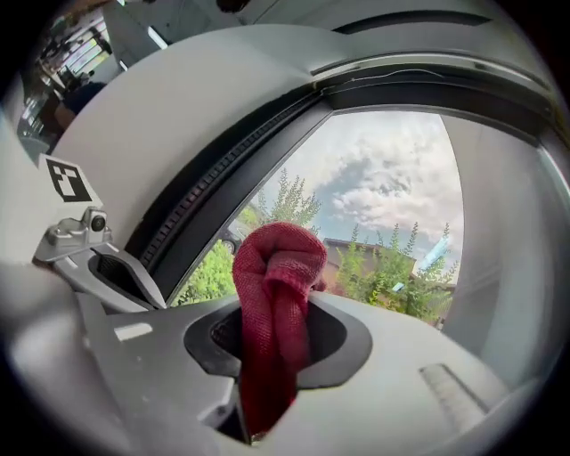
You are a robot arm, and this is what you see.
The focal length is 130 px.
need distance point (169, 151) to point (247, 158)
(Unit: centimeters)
Approx. 15.3 cm

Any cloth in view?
Yes

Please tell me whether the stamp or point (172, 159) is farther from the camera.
Not in this picture

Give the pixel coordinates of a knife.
No knife in view

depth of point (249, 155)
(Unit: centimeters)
Approx. 25.4 cm

